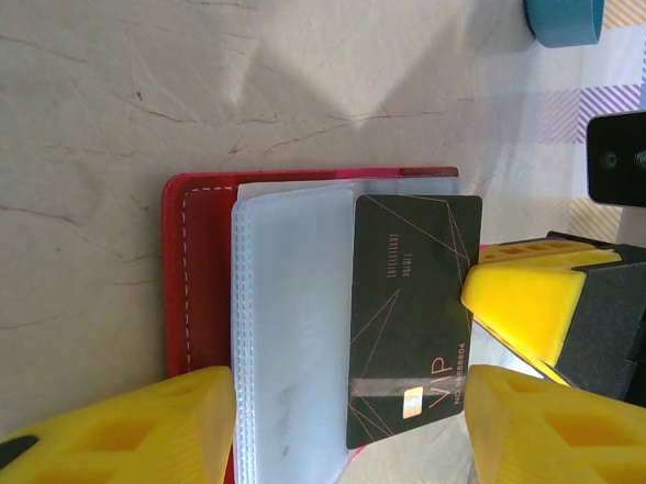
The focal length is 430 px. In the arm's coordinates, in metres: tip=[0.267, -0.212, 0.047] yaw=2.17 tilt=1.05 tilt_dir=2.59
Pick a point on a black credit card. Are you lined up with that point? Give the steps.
Black credit card: pixel (412, 313)
Where the gripper would land if lowered straight down: (281, 370)
Offset right in the image ≈ 0.057 m
Offset up in the image ≈ 0.001 m
Image right, in the arm's axes = (cos(yaw), sin(yaw)) = (cos(2.17), sin(2.17)) = (-0.564, 0.826)
Image up, in the arm's axes = (-sin(yaw), cos(yaw)) = (-0.826, -0.564)
Move = offset right × image right + offset up × image up = 0.057 × (-0.564, 0.826) + 0.001 × (-0.826, -0.564) = (-0.033, 0.047) m
New position = tip + move = (0.267, -0.212) + (-0.033, 0.047) = (0.234, -0.165) m
Length of the move = √((-0.033)² + 0.047²) = 0.057 m
Lined up (within 0.02 m)? 0.057 ≥ 0.02, so no
